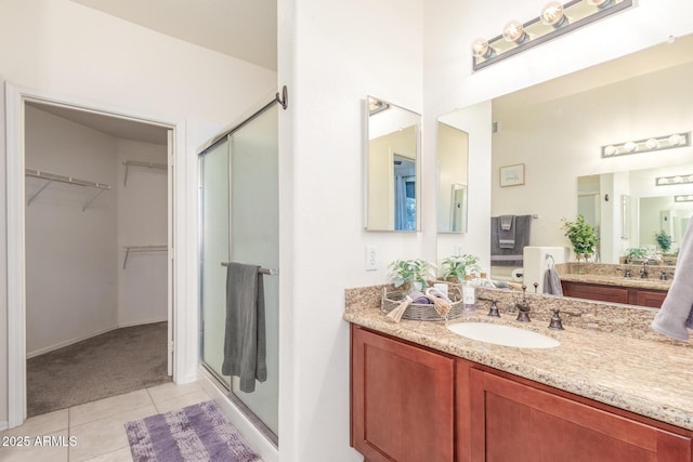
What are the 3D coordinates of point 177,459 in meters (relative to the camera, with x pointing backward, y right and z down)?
(-1.68, -0.86, 1.16)

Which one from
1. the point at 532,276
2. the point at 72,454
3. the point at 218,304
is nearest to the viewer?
the point at 532,276

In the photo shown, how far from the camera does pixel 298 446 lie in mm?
1364

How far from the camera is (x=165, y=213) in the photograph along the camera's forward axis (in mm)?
4613

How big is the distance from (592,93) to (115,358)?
13.0ft

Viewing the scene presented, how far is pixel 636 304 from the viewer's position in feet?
3.80

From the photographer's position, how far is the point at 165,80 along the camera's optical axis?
255 centimetres

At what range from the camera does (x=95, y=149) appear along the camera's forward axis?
3.87 m

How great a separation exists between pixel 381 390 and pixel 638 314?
94cm

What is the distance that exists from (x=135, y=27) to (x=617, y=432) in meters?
3.34

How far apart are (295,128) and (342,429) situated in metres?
1.34

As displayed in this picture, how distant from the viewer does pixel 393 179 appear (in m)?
1.67

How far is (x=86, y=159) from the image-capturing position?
3.74 m

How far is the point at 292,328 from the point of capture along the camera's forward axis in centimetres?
136

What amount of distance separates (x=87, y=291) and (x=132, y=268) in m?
0.62

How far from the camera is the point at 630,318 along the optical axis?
3.68ft

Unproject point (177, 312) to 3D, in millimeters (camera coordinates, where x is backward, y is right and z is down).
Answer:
(-2605, -1337, 641)

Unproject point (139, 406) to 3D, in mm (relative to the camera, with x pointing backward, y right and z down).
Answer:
(-2221, -1395, 1180)

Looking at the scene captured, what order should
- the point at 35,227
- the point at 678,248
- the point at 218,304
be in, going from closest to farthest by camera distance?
the point at 678,248
the point at 218,304
the point at 35,227

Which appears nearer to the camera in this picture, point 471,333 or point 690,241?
point 690,241

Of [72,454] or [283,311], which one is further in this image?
[72,454]

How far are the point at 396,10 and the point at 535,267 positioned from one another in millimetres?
1458

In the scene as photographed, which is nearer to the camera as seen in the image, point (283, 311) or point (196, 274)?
point (283, 311)
